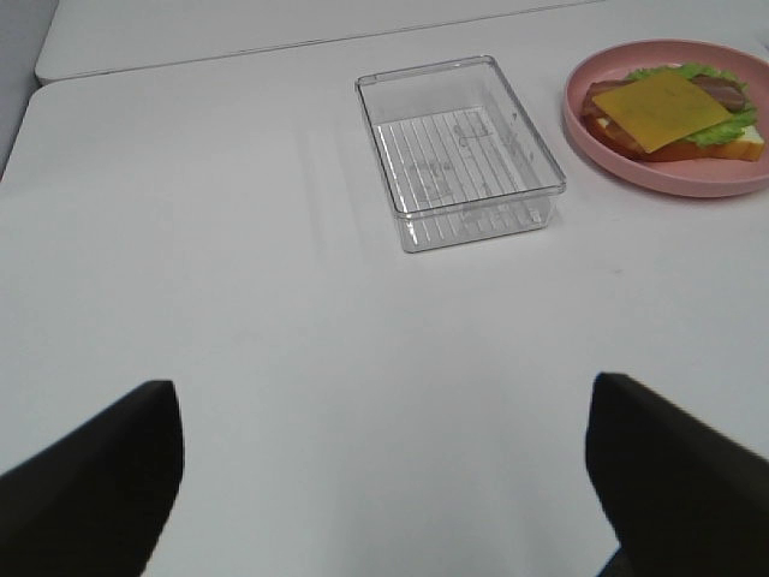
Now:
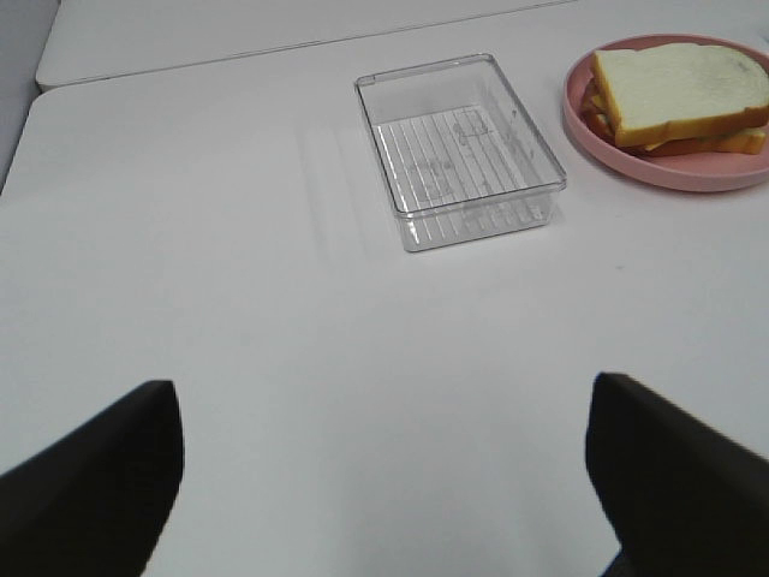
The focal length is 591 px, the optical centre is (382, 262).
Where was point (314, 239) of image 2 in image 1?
[313, 238]
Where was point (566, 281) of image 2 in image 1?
[564, 285]
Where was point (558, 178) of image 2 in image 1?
[557, 181]
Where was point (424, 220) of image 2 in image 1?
[423, 221]
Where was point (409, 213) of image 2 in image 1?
[408, 213]
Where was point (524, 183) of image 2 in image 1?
[523, 185]
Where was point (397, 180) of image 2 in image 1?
[396, 181]
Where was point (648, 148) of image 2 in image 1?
[647, 151]
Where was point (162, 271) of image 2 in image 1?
[160, 267]
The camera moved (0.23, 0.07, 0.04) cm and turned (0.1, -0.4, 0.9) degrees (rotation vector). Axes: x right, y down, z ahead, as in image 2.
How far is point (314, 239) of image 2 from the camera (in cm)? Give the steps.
Match in image 1: (313, 238)
Lens distortion: small
With the camera's turn undone = (313, 238) rotated by (-0.1, 0.4, -0.9) degrees = (317, 240)
Disparity in x = 317 - 314 = 3 px, too small to triangulate
Depth: about 49.0 cm
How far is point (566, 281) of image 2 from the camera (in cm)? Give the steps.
Match in image 1: (564, 285)
Lens distortion: small
With the camera's turn undone = (564, 285) rotated by (-0.1, 0.4, -0.9) degrees = (569, 283)
Disparity in x = 569 - 566 = 3 px, too small to triangulate
Depth: about 44.5 cm
